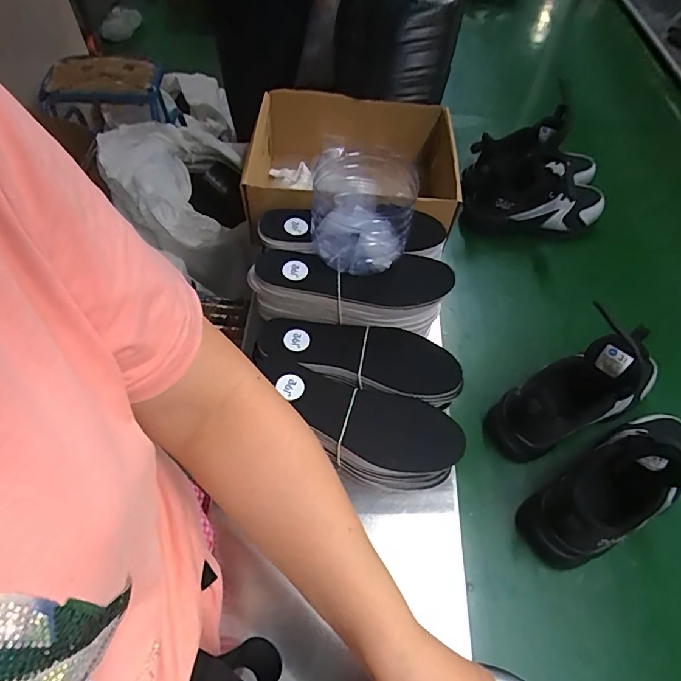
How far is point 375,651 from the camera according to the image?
0.821 ft

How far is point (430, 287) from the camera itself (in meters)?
0.48

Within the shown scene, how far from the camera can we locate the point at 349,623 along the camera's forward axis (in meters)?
0.26

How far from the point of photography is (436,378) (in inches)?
17.84

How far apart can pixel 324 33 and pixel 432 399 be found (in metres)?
1.01

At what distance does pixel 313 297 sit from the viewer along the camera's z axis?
0.47 m

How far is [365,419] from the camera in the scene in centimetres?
43.2

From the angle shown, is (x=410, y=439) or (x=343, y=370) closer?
(x=410, y=439)

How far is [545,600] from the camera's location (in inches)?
16.89

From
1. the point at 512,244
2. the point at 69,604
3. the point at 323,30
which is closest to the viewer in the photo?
the point at 69,604

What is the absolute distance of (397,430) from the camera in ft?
1.39

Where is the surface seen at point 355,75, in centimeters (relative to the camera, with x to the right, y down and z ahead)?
(2.4, -43.2, 74.2)

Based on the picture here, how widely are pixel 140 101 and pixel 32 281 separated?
1.29m

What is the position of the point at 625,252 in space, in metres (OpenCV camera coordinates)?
(0.432, -0.134, 0.687)

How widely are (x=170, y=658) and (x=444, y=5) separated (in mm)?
736

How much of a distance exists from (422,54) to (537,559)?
64.0 cm

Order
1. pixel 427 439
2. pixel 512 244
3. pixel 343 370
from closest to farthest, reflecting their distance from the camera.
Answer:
1. pixel 427 439
2. pixel 343 370
3. pixel 512 244

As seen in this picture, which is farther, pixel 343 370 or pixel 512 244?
pixel 512 244

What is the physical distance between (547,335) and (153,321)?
479mm

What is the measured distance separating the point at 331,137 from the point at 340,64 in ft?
0.70

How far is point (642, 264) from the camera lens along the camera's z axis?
0.68m

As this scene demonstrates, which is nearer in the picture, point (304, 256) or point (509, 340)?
point (304, 256)

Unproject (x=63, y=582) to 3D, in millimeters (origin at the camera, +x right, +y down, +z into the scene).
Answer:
(-95, 83, 156)
